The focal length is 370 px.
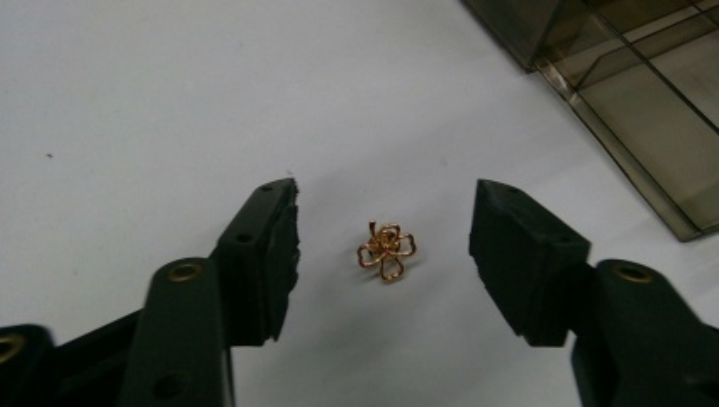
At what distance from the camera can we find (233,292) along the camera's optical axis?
0.07 m

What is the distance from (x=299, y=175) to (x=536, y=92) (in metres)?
0.10

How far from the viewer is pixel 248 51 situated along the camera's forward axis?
0.17 meters

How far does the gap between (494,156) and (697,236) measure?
70 millimetres

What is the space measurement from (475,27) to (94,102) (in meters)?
0.17

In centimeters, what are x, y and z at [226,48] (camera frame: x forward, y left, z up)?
(16.9, 6.1, 7.2)

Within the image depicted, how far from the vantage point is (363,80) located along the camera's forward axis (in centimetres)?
15.7

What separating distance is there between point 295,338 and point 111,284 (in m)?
0.07

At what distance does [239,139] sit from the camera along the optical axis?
0.485 feet

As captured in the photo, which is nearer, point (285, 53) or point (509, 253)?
point (509, 253)

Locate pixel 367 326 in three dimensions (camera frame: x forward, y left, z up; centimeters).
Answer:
(11.7, -0.2, -3.9)

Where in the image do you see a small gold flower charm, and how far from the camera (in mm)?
(387,253), 121 mm

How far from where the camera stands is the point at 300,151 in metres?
0.14

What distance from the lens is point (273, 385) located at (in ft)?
0.37

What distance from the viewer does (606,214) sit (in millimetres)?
128

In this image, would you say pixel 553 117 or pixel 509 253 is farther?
pixel 553 117

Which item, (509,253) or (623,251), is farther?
(623,251)

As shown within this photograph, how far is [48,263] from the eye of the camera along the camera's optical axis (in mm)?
131
